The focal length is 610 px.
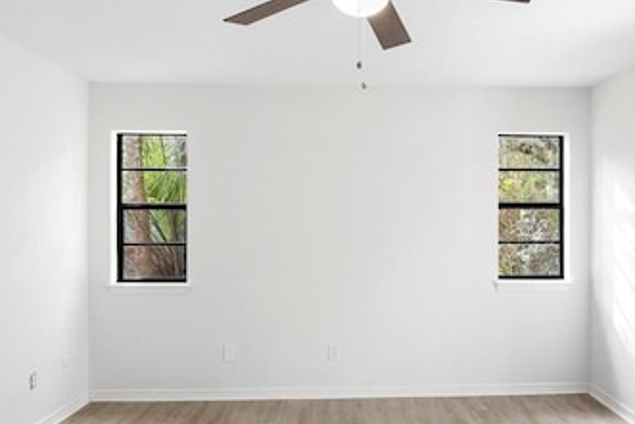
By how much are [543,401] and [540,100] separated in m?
2.38

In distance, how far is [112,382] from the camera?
16.0ft

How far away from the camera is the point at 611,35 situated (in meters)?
3.37

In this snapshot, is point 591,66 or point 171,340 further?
point 171,340

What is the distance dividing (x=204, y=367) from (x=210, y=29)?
259 centimetres

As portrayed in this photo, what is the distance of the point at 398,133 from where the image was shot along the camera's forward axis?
4.83 m

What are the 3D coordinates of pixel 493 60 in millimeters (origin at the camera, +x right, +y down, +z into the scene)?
(1186, -1010, 3992)

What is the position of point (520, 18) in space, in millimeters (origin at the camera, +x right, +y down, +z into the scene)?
(1085, -1026, 3164)

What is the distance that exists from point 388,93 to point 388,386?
2333 millimetres

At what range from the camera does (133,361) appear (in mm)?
4861

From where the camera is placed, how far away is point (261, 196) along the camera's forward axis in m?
4.86

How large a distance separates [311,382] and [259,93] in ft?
7.60

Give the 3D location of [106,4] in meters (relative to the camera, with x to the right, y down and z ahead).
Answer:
(-1.04, -1.04, 3.22)

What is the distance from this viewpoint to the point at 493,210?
477cm

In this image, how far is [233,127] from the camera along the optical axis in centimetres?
488

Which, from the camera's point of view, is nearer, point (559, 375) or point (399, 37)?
point (399, 37)

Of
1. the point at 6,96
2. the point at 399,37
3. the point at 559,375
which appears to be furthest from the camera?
the point at 559,375

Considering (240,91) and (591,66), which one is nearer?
(591,66)

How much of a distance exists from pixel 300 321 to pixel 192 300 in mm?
850

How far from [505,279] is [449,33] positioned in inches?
87.4

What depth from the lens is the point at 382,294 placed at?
4.79 m

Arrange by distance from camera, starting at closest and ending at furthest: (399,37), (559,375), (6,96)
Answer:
(399,37), (6,96), (559,375)

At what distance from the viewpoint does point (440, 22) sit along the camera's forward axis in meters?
3.29
